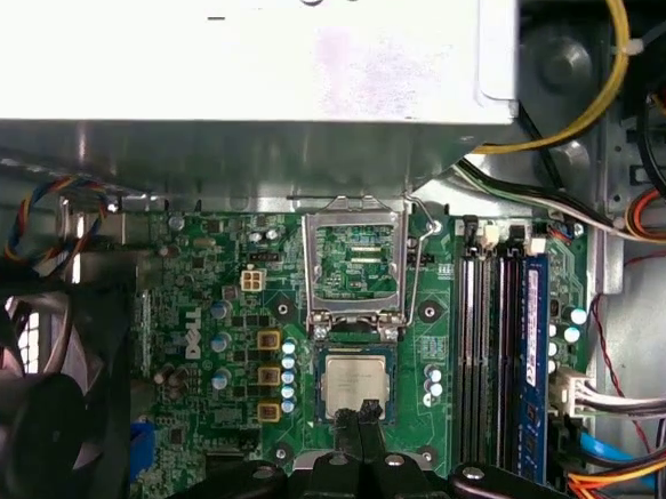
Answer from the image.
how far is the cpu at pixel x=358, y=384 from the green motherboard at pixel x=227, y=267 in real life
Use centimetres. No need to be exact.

Somewhere around 9 centimetres.

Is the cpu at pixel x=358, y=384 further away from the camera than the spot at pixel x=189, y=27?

Yes

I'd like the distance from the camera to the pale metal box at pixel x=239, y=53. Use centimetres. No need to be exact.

It's 9 centimetres away.

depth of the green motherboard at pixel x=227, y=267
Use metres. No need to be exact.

Estimated at 0.23 metres.

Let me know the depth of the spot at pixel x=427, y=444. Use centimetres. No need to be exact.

It's 23 centimetres away.

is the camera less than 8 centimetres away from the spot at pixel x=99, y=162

No

